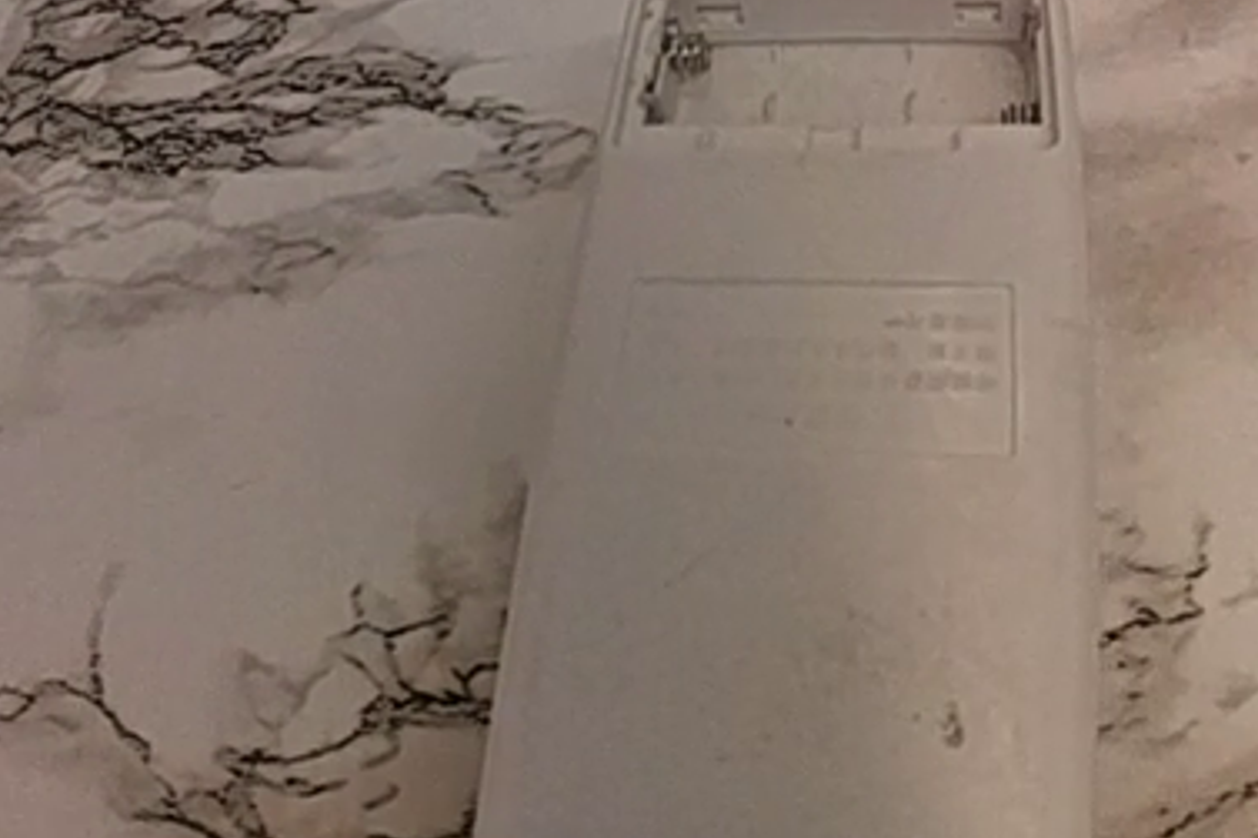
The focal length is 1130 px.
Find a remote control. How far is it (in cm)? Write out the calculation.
Location: (815, 525)
Opposite edges: (522, 542), (1093, 556)
Apparent size = sqrt((1093 - 522)^2 + (556 - 542)^2) = 571 px
Actual size: about 5.1 cm
Depth = focal length * actual size / apparent size = 1130 * 5.1 / 571 = 10.1 cm
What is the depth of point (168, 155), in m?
0.168
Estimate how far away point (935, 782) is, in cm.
8.5
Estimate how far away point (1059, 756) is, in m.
0.085
